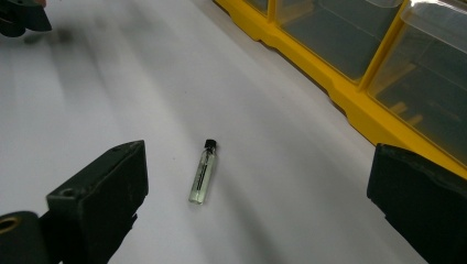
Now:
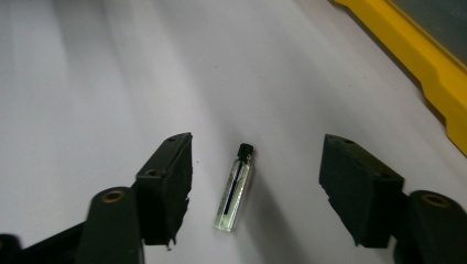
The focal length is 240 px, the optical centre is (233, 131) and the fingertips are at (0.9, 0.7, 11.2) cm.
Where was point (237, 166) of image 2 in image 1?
[205, 154]
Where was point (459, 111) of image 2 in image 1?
[351, 105]
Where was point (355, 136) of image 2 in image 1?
[290, 130]
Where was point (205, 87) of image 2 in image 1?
[177, 106]
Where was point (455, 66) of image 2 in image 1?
[341, 76]
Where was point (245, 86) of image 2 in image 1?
[207, 103]
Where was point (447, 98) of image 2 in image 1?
[341, 96]
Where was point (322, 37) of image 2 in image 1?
[261, 69]
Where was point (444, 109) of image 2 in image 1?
[342, 104]
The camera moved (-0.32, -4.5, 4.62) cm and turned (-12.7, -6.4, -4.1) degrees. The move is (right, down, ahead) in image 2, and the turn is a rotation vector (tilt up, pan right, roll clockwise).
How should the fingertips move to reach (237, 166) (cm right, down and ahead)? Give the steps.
Same point in image 1: (205, 154)
Lens distortion: small
Corrected for the turn = (205, 154) rotated by (12.7, 6.4, 4.1) degrees = (232, 99)
Parallax in y = 99 - 166 = -67 px
Pixels from centre = 99 - 131 = -32 px
Depth = (focal length × move down - pixels from centre × move ahead) / parallax = (240 × (-4.5) - (-32) × 4.62) / (-67) = (-1080 - (-147.84)) / (-67) = -932.16 / (-67) = 13.9 cm
Right of the camera = (x - centre x) × depth / focal length = (237 - 233) × 13.9 / 240 = 0.2 cm
Down from the camera = (y - centre y) × depth / focal length = (166 - 131) × 13.9 / 240 = 2.0 cm
Offset = (right, down, depth) - fingertips = (0.2, 2.0, 13.9) - (0.9, 0.7, 11.2) = (-0.7, 1.3, 2.7) cm
Between the fingers? no
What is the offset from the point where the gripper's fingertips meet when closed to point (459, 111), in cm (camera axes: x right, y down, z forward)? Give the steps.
Same point in image 1: (351, 105)
Lens distortion: small
Corrected for the turn = (351, 105) rotated by (12.7, 6.4, 4.1) degrees = (397, 56)
Parallax in x = 397 - 459 = -62 px
Pixels from centre = 397 - 233 = 164 px
Depth = (focal length × move right - pixels from centre × move ahead) / parallax = (240 × (-0.32) - 164 × 4.62) / (-62) = (-76.8 - 757.68) / (-62) = -834.48 / (-62) = 13.5 cm
Right of the camera ≈ 12.9 cm
Down from the camera ≈ -1.1 cm
Offset = (right, down, depth) - fingertips = (12.9, -1.1, 13.5) - (0.9, 0.7, 11.2) = (12.0, -1.8, 2.3) cm
Between the fingers? no
